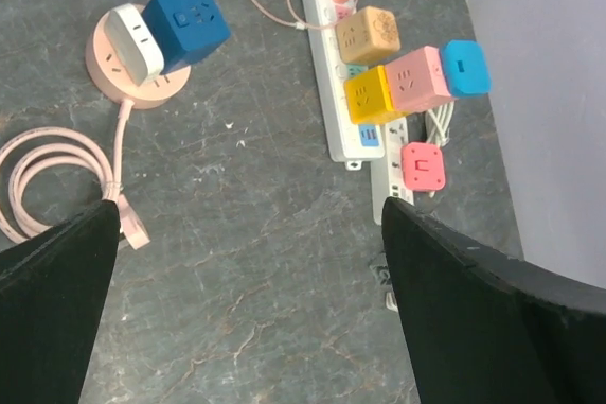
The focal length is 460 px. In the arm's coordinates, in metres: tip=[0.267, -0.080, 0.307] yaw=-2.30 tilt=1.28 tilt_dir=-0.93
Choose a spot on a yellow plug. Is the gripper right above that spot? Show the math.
Yellow plug: at (370, 104)
Where the gripper would land: (58, 272)
Error right in the picture ≈ 0.326 m
Error up in the picture ≈ 0.209 m
Picture right, in the arm's axes = (cos(yaw), sin(yaw)) = (cos(-2.30), sin(-2.30)) = (-0.666, -0.746)
Picture up, in the arm's axes = (-sin(yaw), cos(yaw)) = (0.746, -0.666)
Move = error right × picture right + error up × picture up = 0.326 × (-0.666, -0.746) + 0.209 × (0.746, -0.666) = (-0.061, -0.382) m
Target = tip + move = (0.267, -0.080) + (-0.061, -0.382) = (0.206, -0.462) m
Length of the move = √((-0.061)² + (-0.382)²) = 0.387 m
Lined up (within 0.02 m)? 0.387 ≥ 0.02, so no
